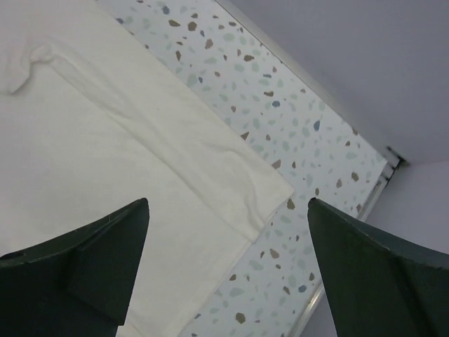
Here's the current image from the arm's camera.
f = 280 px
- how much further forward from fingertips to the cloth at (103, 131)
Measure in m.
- Approximately 0.23m
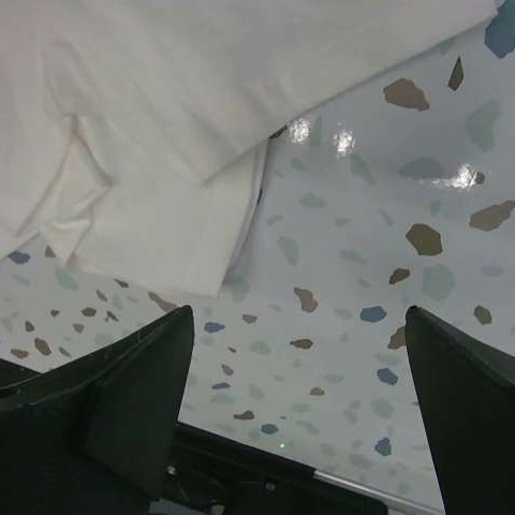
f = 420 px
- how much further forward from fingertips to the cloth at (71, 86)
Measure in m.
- Approximately 0.11m
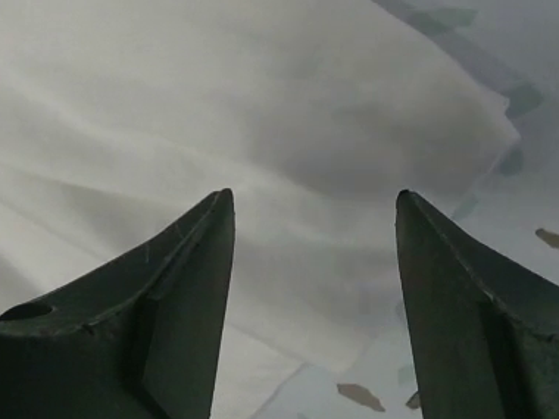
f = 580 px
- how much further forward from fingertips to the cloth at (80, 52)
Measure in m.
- Approximately 0.05m
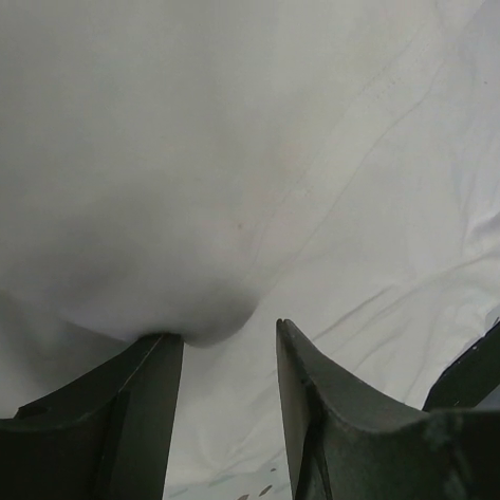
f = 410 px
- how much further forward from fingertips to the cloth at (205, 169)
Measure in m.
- Approximately 0.02m
